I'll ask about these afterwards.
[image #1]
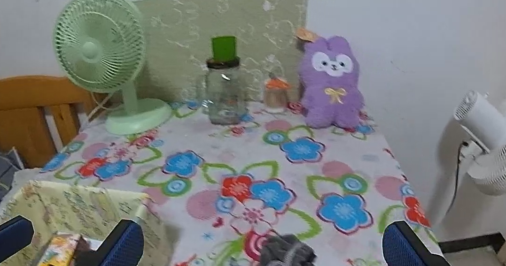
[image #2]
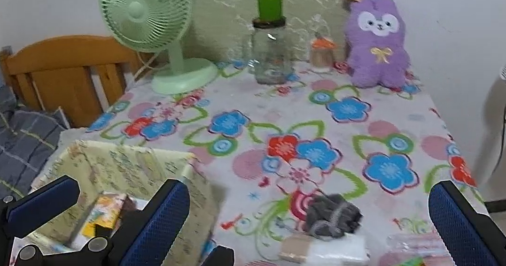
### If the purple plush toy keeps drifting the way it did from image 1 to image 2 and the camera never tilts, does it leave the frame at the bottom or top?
Top.

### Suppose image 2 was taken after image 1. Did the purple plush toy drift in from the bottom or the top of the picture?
The bottom.

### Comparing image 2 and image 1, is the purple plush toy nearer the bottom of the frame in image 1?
Yes.

